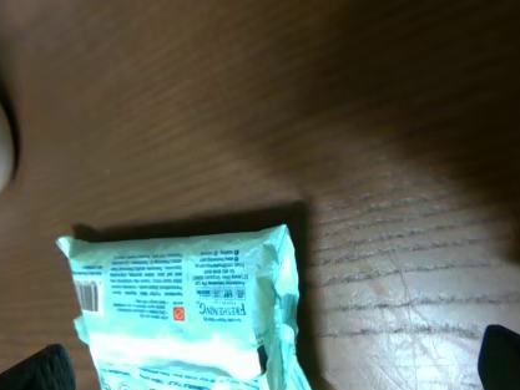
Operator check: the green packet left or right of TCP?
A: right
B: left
B
